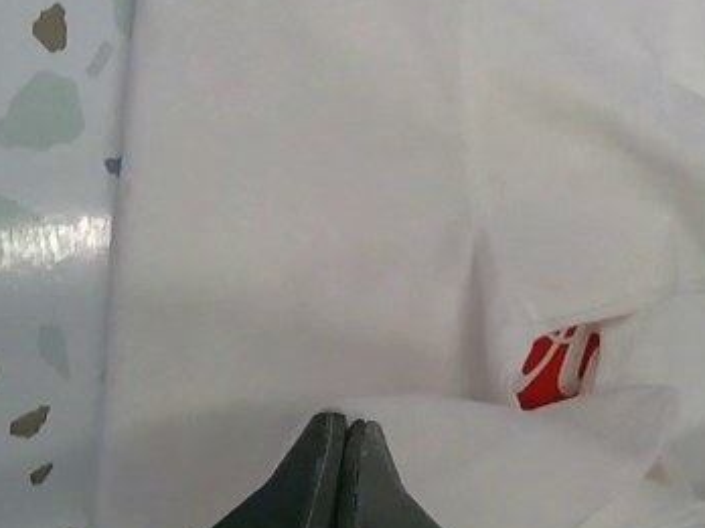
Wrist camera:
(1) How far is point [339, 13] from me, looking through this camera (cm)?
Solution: about 24.5 cm
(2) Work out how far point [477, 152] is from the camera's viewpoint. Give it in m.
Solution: about 0.254 m
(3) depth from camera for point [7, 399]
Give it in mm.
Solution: about 203 mm
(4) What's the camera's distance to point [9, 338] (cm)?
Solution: about 20.4 cm
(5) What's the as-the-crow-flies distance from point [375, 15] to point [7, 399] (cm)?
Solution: about 15.5 cm
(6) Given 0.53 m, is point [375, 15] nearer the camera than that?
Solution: yes
